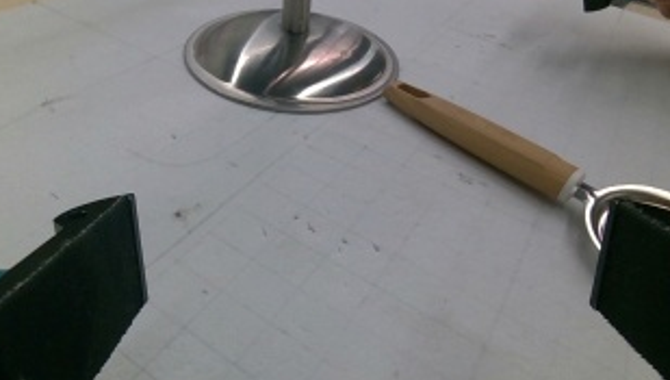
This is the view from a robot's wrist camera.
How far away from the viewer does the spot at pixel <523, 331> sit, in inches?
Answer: Roughly 7.4 in.
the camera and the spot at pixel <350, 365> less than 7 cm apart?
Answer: No.
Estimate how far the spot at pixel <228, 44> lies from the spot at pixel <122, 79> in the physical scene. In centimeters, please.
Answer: Roughly 7.6 cm.
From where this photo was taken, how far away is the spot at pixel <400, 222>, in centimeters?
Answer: Roughly 22.4 cm.
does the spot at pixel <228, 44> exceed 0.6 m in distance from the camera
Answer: No.
